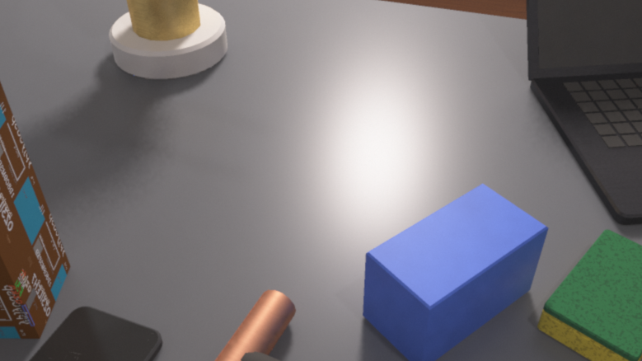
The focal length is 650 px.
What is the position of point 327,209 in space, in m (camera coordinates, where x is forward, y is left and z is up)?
(0.554, -0.006, -0.025)

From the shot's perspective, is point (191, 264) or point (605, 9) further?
point (605, 9)

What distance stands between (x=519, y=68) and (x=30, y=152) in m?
0.516

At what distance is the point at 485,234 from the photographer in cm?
43.5

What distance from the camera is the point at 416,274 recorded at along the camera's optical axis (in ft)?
1.341

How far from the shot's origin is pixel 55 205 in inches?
22.09

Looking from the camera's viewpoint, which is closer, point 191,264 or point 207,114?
point 191,264

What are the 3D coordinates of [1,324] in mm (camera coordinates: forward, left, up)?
(446, 217, -98)

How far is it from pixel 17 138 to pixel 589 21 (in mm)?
563

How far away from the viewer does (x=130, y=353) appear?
43.6 centimetres

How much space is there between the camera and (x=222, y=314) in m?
0.471

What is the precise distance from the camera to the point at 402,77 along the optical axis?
2.346 feet

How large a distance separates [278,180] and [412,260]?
198mm

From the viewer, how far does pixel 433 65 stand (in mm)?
733

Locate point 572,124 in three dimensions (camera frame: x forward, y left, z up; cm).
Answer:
(62.3, -24.1, 5.3)

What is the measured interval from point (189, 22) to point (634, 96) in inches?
18.59

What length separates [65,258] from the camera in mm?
497

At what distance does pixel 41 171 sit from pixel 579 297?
465 millimetres

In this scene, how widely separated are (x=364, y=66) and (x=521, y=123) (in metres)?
0.187

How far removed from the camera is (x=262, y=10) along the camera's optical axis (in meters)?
0.843
